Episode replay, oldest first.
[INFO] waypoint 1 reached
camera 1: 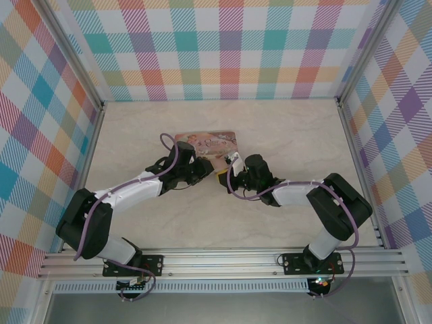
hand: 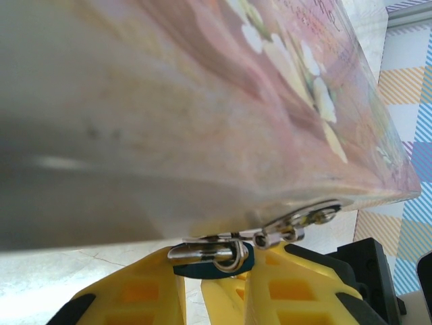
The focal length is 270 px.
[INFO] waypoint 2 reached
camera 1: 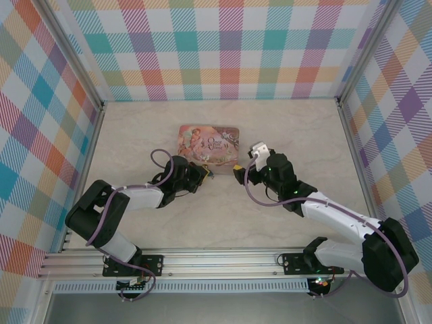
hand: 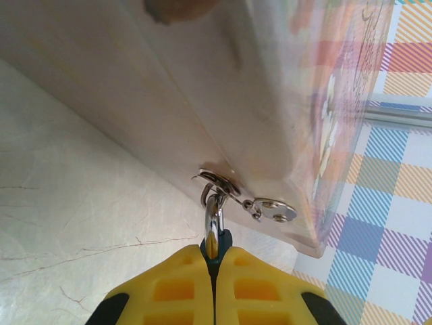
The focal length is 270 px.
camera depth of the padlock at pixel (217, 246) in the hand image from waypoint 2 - 0.09 m
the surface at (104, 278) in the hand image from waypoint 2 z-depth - 0.13 m
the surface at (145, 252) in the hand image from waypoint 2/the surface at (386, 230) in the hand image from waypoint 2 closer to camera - the surface at (145, 252) in the hand image from waypoint 2
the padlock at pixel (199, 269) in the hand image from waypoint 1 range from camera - 0.07 m
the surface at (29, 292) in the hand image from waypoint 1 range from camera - 0.15 m
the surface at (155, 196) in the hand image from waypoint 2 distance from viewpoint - 0.15 m
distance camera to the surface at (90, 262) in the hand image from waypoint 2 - 0.12 m
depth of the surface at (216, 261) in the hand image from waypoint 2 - 0.08 m
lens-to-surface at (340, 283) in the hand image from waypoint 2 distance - 0.64 m
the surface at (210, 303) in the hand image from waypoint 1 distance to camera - 0.12 m
